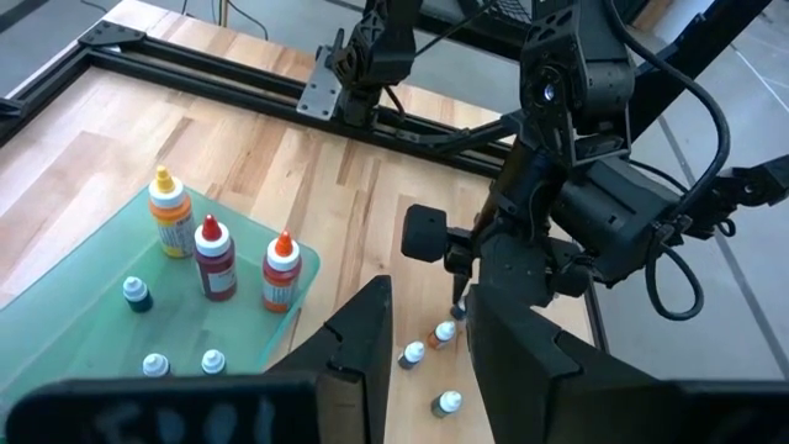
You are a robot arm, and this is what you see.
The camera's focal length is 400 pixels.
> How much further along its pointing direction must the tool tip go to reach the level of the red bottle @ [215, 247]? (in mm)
about 210 mm
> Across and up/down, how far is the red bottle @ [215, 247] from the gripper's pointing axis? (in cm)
16.4 cm to the left / 7.5 cm down
